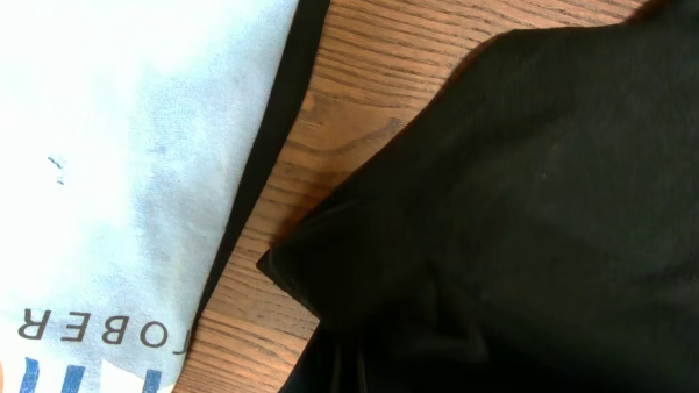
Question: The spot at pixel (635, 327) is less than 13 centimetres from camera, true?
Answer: No.

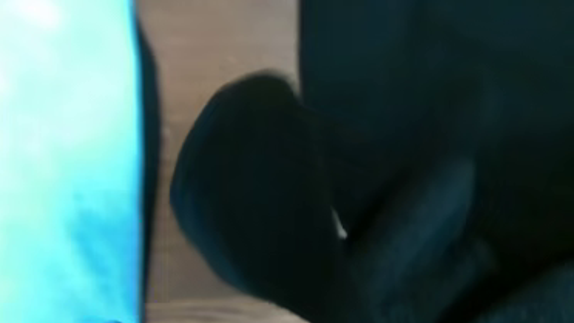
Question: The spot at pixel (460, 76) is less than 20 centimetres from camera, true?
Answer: No.

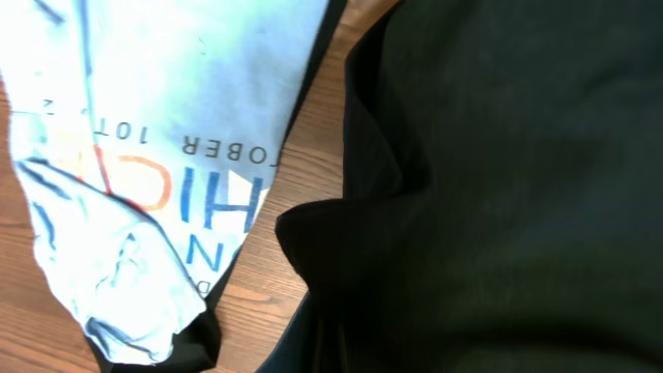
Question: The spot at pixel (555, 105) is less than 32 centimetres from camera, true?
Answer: Yes.

